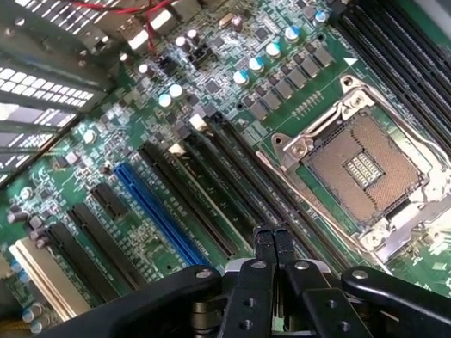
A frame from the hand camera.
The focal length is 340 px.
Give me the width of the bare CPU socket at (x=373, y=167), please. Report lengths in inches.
Close to 2.3 inches.

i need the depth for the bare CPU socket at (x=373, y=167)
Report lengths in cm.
Close to 20.6 centimetres.

